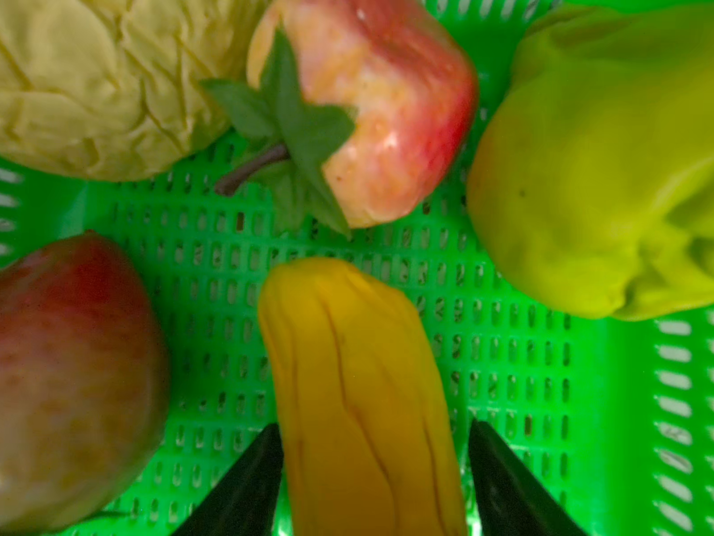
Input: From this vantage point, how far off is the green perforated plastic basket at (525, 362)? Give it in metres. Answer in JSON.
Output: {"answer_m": 0.102}
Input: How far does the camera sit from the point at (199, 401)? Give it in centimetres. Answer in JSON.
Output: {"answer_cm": 10.8}
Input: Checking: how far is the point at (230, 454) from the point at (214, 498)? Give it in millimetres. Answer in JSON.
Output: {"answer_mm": 43}
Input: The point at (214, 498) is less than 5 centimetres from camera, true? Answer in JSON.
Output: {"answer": false}
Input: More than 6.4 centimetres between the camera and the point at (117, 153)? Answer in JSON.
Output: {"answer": true}
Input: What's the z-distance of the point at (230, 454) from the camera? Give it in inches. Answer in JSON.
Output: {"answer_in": 4.2}
